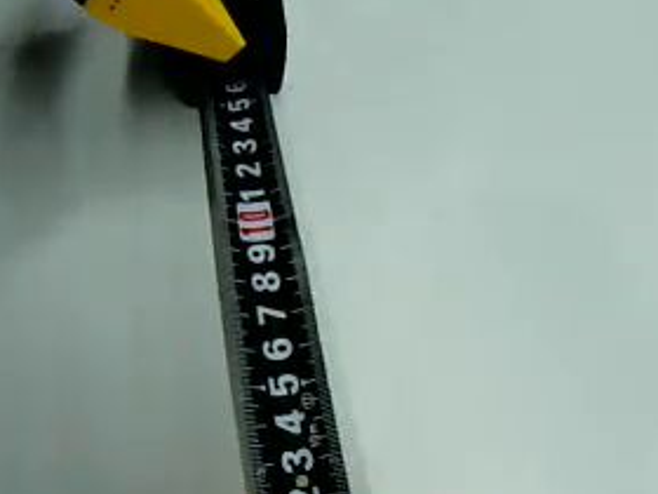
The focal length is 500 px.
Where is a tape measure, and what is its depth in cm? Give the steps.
Position in the image: (292, 441)
Edges: (228, 343), (316, 325)
Apparent size = √((316 − 228)² + (343 − 325)²) = 90 px
Real size ≈ 2.2 cm
Distance = focal length × real size / apparent size = 500 × 2.2 / 90 = 12.2 cm
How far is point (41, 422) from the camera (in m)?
0.133
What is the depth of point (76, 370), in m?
0.139
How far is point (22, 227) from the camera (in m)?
0.155
